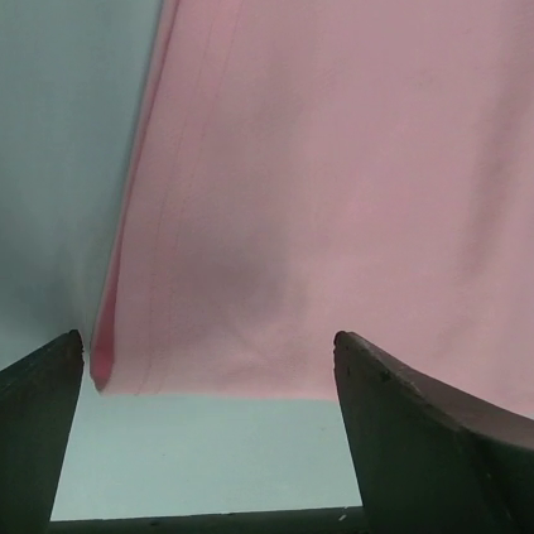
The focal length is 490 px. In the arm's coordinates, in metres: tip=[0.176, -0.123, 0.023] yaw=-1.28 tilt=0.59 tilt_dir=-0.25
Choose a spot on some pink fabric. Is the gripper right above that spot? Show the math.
Pink fabric: pixel (374, 159)
Where the gripper would land: (188, 321)
Gap right in the picture ≈ 0.066 m
Gap up in the picture ≈ 0.049 m
Picture right, in the arm's axes = (cos(yaw), sin(yaw)) = (cos(-1.28), sin(-1.28)) = (0.287, -0.958)
Picture up, in the arm's axes = (-sin(yaw), cos(yaw)) = (0.958, 0.287)
Move = gap right × picture right + gap up × picture up = 0.066 × (0.287, -0.958) + 0.049 × (0.958, 0.287) = (0.066, -0.049) m
Goal = tip + move = (0.176, -0.123) + (0.066, -0.049) = (0.242, -0.172) m
Length of the move = √(0.066² + (-0.049)²) = 0.082 m
Lined up (within 0.02 m)? 0.082 ≥ 0.02, so no
